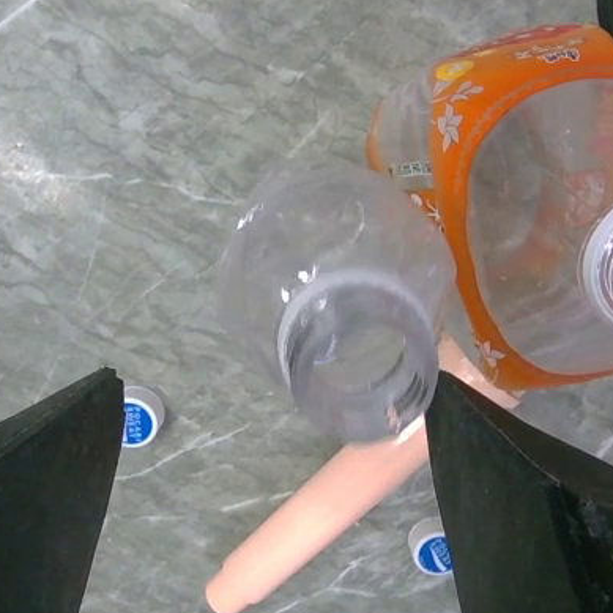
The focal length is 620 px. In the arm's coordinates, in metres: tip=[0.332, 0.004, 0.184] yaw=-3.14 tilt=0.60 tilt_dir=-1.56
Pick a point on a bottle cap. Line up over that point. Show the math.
Bottle cap: at (144, 407)
Where the gripper would land: (289, 250)
Error right in the image ≈ -0.077 m
Error up in the image ≈ -0.081 m
Image right, in the arm's axes = (cos(yaw), sin(yaw)) = (cos(-3.14), sin(-3.14)) = (-1.000, -0.002)
Image up, in the arm's axes = (-sin(yaw), cos(yaw)) = (0.002, -1.000)
Move = error right × image right + error up × image up = -0.077 × (-1.000, -0.002) + (-0.081) × (0.002, -1.000) = (0.077, 0.081) m
Target = tip + move = (0.332, 0.004) + (0.077, 0.081) = (0.409, 0.085) m
Distance to move = √(0.077² + 0.081²) = 0.112 m
Lined up before moving (within 0.02 m)? 0.112 ≥ 0.02, so no
